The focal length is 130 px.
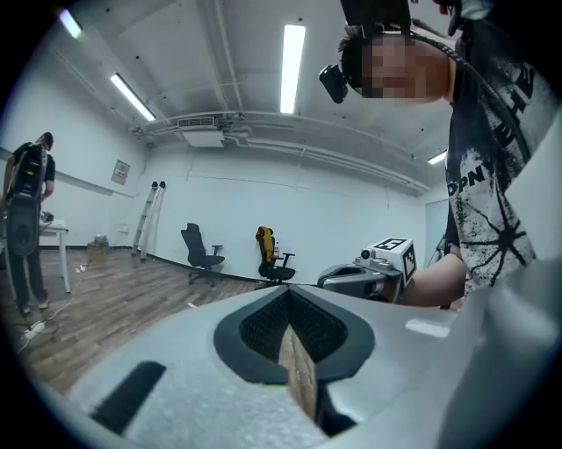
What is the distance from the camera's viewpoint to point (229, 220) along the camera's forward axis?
2746 mm

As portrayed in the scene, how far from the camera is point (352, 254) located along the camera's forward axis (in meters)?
2.766

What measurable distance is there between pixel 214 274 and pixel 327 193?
307.5cm

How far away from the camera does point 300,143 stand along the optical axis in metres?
2.444

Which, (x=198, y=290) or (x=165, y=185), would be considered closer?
(x=198, y=290)

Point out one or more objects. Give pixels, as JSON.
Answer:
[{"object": "ladder", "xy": [149, 219]}]

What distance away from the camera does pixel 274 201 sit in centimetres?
282.2

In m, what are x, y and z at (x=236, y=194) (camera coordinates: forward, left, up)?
(2.800, 1.052, 0.617)

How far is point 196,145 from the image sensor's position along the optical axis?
2576mm

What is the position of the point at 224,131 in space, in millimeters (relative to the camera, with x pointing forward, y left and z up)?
(2299, 1246, 1900)

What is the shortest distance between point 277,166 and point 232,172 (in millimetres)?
1064

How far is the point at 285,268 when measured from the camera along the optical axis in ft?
7.787

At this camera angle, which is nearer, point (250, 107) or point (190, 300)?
point (190, 300)

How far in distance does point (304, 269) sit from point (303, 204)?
140.1 centimetres

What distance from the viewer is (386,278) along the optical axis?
0.514 ft

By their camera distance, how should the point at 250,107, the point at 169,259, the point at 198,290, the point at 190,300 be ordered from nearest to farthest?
the point at 190,300 → the point at 198,290 → the point at 250,107 → the point at 169,259

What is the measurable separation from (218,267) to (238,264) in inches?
18.83

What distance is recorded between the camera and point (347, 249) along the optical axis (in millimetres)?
2774
